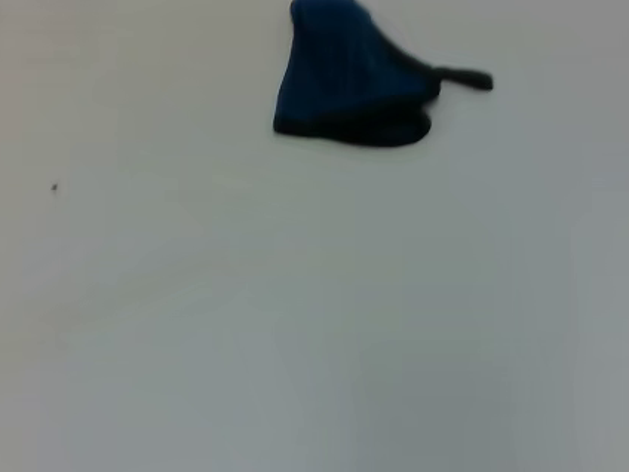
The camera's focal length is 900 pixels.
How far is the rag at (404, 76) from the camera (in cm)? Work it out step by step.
True size ≈ 14.0 cm
Edge pixels: (290, 59), (489, 89)
Size in pixels = √((489 − 290)² + (89 − 59)²) = 201 px
Distance = focal length × true size / size in pixels = 900 × 14.0 / 201 = 62.7 cm
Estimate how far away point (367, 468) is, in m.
0.50
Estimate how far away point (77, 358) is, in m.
0.53
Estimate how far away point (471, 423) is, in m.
0.51
